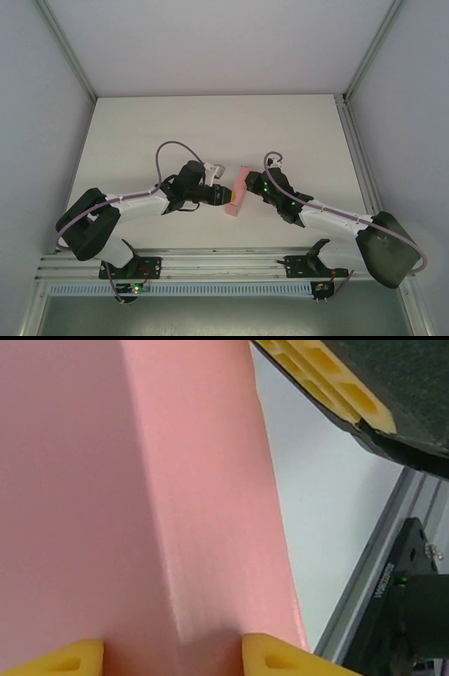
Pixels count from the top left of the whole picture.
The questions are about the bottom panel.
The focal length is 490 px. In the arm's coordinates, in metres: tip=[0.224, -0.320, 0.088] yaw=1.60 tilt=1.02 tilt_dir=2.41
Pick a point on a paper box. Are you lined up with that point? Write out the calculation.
Paper box: pixel (59, 433)
Going straight down, the gripper lands at: (178, 665)
Offset right in the image ≈ -0.023 m
Offset up in the image ≈ 0.043 m
Image right, in the arm's axes = (cos(yaw), sin(yaw)) = (cos(1.60), sin(1.60)) = (-0.029, 1.000)
Image up, in the arm's axes = (-sin(yaw), cos(yaw)) = (-1.000, -0.029)
Move = offset right · image right + offset up · image up = -0.023 · (-0.029, 1.000) + 0.043 · (-1.000, -0.029) = (-0.042, -0.024) m
Goal = tip + move = (0.224, -0.320) + (-0.042, -0.024) = (0.182, -0.344) m
Length of the move = √((-0.042)² + (-0.024)²) = 0.048 m
Lined up (within 0.02 m)? 0.048 ≥ 0.02, so no
